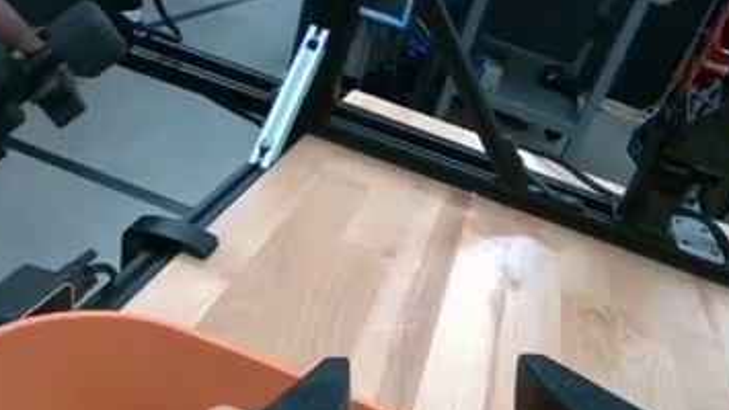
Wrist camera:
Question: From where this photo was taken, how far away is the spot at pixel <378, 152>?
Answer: roughly 687 mm

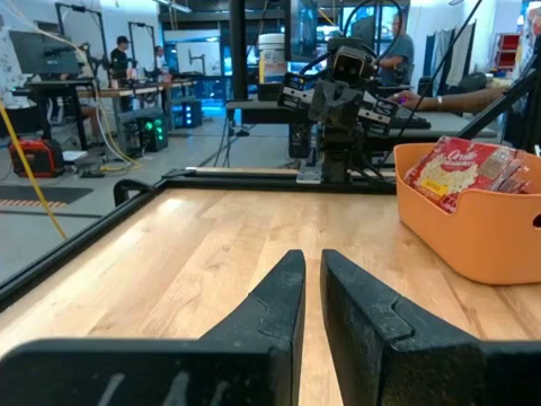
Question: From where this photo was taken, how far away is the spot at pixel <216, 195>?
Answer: roughly 758 mm

